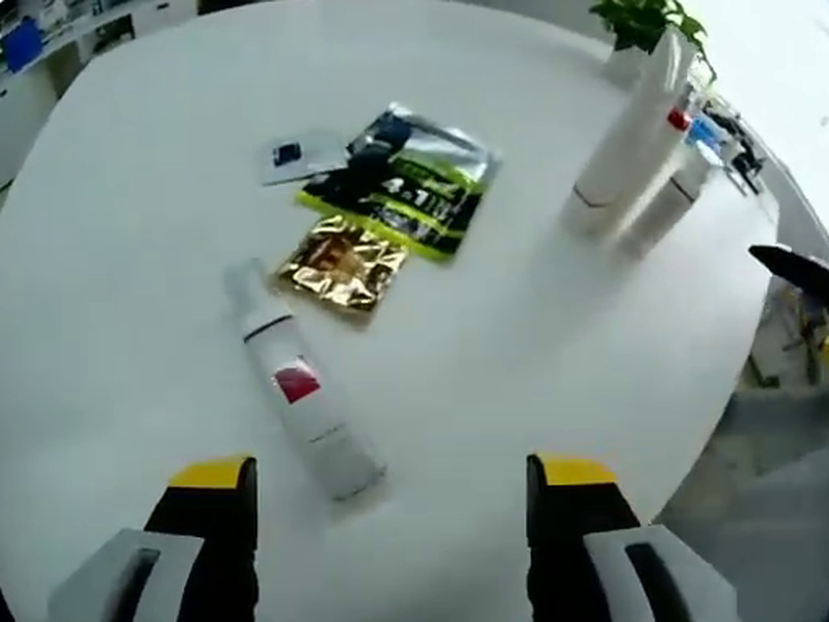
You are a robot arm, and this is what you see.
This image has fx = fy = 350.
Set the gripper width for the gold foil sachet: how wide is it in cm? about 6.0 cm
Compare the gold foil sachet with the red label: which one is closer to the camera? the red label
